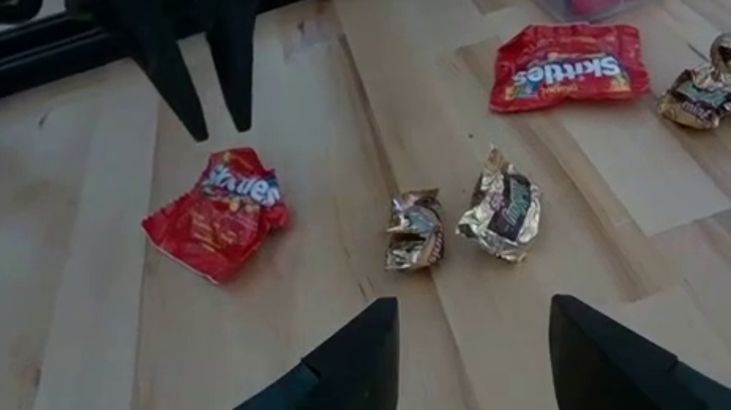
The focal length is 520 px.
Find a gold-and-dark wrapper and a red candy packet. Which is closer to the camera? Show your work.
Gold-and-dark wrapper: at (498, 221), depth ≈ 21.8 cm
Red candy packet: at (210, 227), depth ≈ 25.6 cm
Comparison: 21.8 < 25.6
Answer: gold-and-dark wrapper
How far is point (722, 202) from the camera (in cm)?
22.3
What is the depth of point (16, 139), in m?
0.361
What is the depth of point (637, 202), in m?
0.231
